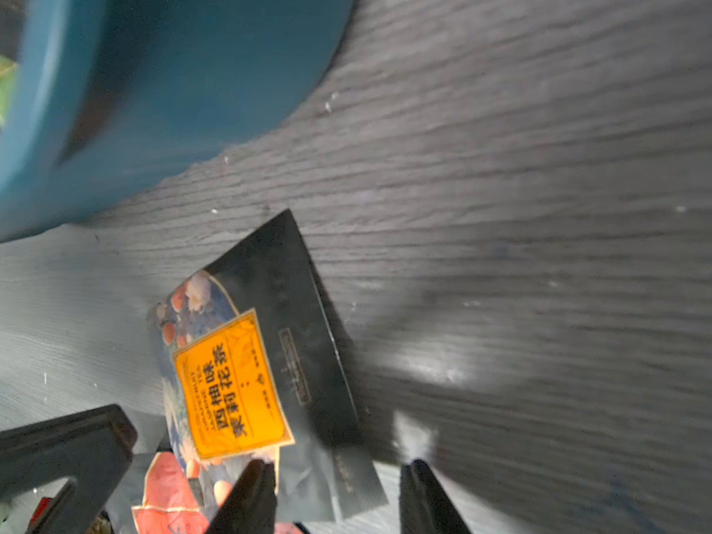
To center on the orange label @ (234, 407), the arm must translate left.
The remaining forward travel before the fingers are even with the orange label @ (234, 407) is 1.1 in.
